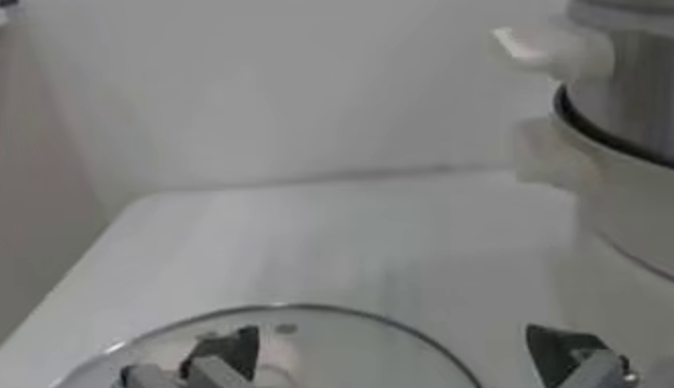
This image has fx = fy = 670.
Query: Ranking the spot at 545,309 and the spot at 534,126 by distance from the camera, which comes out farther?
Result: the spot at 545,309
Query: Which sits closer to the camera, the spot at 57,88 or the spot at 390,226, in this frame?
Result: the spot at 390,226
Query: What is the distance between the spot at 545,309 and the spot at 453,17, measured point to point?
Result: 0.312 m
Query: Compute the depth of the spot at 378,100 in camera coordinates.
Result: 0.676 m
